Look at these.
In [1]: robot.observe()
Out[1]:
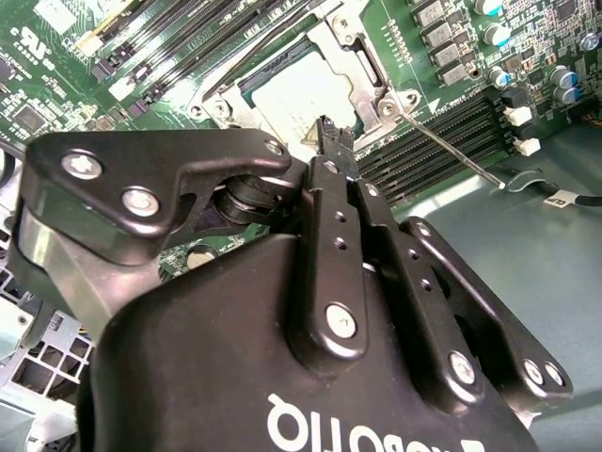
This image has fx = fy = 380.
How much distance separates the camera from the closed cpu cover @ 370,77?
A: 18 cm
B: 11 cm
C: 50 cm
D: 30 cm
A
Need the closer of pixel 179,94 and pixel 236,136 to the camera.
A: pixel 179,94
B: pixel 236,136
B
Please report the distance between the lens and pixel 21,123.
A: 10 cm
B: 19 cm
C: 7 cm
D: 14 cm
B
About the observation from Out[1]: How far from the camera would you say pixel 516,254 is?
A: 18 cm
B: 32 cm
A
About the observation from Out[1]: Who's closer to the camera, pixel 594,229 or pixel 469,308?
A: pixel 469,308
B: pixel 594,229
A
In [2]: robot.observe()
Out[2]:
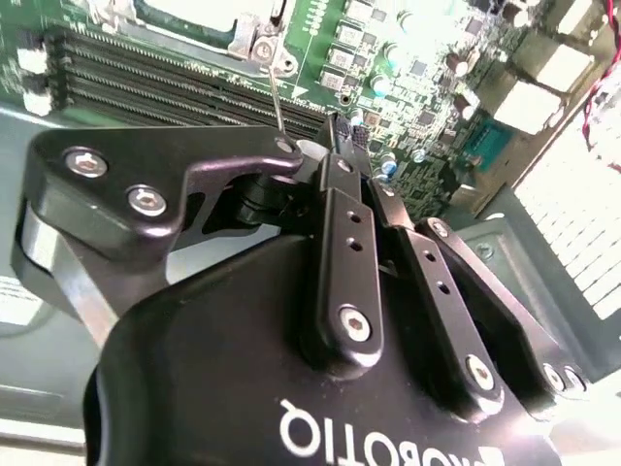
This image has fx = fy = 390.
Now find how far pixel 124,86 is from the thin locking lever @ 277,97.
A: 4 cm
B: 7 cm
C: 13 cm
B
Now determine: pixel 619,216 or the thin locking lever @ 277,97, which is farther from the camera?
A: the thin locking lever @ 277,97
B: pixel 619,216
A
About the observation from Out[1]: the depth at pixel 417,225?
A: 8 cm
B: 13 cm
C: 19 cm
B
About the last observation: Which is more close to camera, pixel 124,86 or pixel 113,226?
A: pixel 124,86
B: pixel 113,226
B
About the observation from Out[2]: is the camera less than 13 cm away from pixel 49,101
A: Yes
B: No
B
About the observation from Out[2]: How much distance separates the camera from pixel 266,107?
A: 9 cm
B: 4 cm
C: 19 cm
C
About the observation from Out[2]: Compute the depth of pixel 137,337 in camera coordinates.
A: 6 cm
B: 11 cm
A
